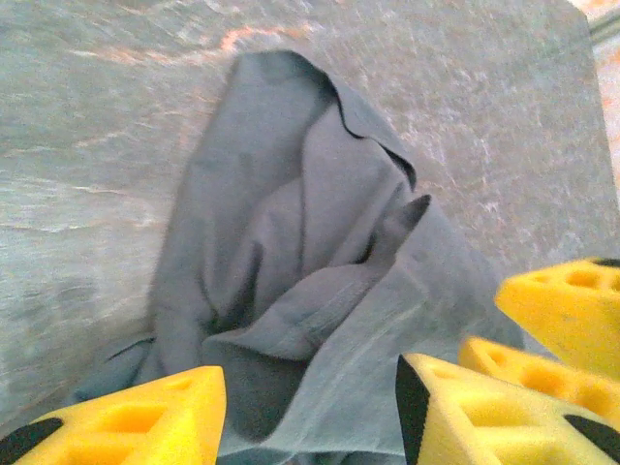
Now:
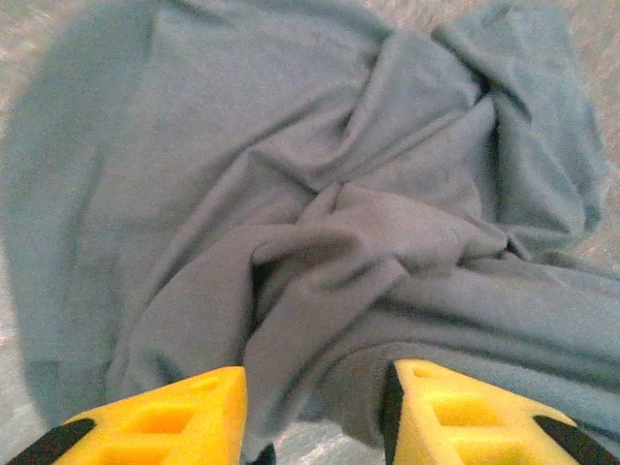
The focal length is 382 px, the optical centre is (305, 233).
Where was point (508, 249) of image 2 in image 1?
hidden
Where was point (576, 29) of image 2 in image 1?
[575, 160]
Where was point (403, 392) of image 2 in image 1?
on the gripper
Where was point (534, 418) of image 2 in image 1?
on the gripper
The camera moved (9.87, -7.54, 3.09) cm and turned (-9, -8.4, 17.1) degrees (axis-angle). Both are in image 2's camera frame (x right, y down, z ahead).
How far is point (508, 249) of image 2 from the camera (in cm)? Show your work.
In image 1: hidden, so can't triangulate
Depth ≈ 28.3 cm
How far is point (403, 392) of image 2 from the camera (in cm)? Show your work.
In image 1: it moves with the camera, so can't triangulate
Depth ≈ 7.3 cm
